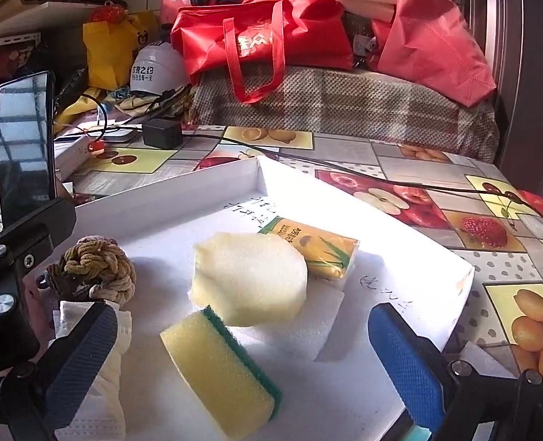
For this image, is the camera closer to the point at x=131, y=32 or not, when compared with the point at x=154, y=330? no
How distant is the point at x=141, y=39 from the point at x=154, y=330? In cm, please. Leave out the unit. 87
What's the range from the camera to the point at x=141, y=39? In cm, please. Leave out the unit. 71
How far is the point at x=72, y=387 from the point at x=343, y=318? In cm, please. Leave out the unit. 17
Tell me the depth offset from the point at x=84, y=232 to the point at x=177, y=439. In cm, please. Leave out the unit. -11
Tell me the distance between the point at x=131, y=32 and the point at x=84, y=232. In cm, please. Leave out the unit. 76
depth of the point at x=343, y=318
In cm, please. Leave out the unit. 19
